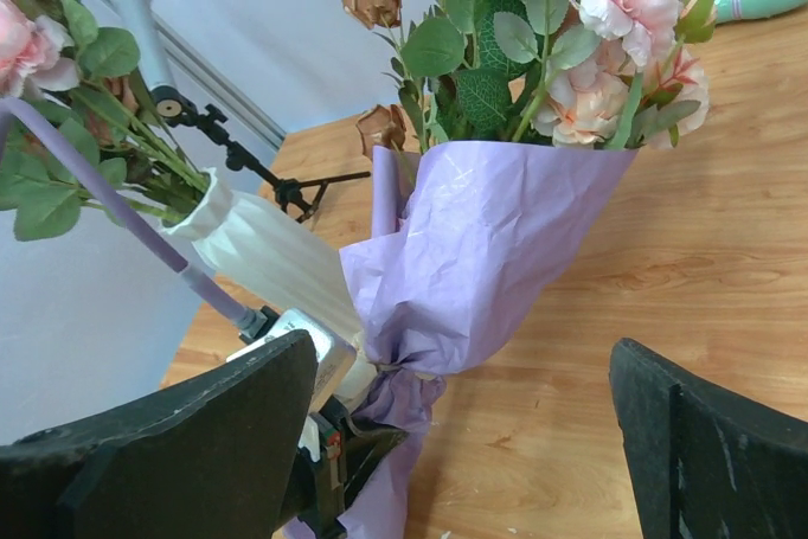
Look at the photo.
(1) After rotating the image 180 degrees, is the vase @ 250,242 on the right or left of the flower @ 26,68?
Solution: Left.
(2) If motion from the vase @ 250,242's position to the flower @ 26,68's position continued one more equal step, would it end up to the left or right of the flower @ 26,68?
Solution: Left.
